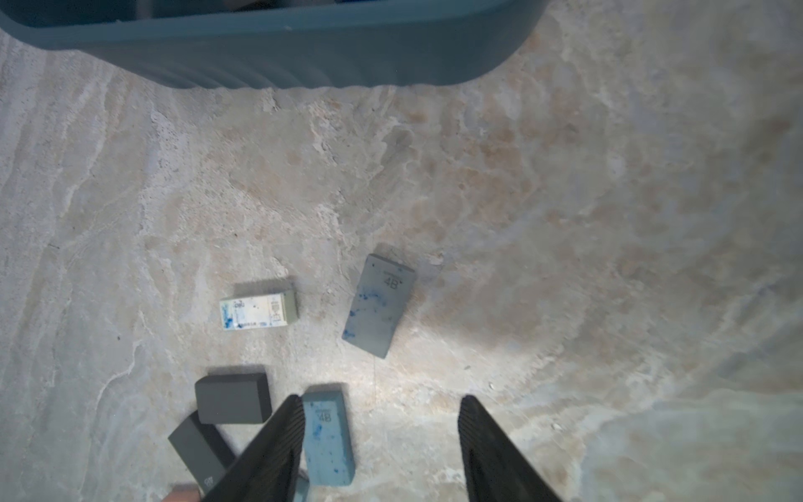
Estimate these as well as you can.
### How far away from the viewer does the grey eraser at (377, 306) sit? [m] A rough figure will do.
0.14

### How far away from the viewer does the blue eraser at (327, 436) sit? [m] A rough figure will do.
0.15

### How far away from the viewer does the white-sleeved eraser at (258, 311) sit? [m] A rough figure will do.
0.15

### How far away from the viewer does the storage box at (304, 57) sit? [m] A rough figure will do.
0.11

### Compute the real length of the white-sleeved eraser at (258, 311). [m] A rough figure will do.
0.04

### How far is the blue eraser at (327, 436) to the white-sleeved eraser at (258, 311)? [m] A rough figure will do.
0.07

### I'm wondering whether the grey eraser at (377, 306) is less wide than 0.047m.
Yep

